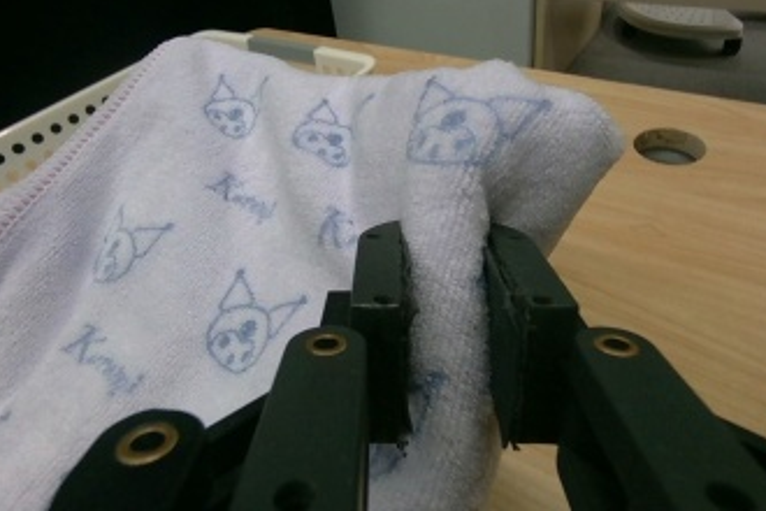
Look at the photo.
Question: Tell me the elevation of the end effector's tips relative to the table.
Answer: I'd estimate 6.0 inches.

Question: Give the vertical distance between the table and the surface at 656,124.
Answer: Its height is 0.0 inches.

